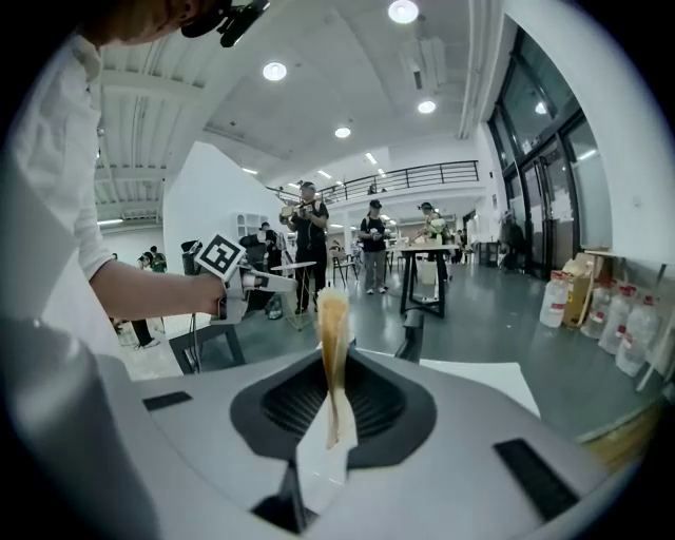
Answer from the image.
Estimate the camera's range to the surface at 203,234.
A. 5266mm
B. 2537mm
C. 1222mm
B.
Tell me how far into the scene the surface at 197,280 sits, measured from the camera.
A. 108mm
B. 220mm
B.
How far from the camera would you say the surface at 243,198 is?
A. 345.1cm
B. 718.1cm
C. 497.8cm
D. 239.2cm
A.
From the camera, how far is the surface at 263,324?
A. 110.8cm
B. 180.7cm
B.
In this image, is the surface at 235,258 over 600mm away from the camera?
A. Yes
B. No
B.
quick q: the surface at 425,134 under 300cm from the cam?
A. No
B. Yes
A.
